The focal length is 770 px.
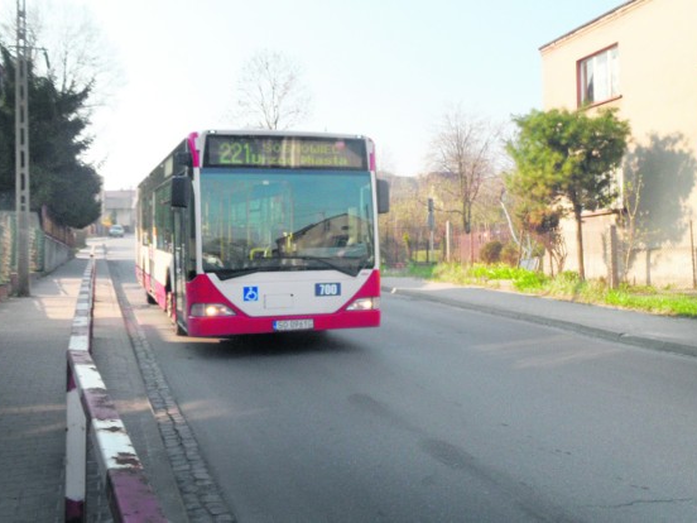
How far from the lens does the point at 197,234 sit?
985cm

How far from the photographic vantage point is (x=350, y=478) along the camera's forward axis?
5123mm

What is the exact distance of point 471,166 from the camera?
40.8 metres

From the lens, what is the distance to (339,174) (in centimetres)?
1048

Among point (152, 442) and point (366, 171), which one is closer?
point (152, 442)

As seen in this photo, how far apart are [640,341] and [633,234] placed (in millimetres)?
9123

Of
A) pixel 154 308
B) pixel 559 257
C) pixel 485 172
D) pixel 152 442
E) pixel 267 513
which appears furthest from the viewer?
pixel 485 172

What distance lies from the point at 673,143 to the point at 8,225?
57.0 feet

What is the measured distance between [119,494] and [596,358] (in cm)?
853

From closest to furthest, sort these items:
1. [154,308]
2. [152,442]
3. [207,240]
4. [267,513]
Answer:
[267,513] < [152,442] < [207,240] < [154,308]

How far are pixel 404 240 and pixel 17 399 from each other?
27456 mm

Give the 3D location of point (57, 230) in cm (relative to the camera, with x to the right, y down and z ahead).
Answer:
(-1573, -167, 4199)

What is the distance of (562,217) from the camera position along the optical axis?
807 inches

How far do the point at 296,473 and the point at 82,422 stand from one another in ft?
6.04

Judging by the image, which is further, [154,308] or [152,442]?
[154,308]

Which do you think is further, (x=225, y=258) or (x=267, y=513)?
(x=225, y=258)

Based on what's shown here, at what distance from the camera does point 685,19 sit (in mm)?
18265

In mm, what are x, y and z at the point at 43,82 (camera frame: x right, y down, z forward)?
(-13605, -7976, 34676)

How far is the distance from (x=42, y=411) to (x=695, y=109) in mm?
16417

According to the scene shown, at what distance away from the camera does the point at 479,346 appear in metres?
11.2

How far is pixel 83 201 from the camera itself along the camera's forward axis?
37971 millimetres

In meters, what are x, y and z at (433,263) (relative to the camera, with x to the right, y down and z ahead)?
(3.49, 0.08, 31.38)

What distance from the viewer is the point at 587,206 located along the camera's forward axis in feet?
63.3
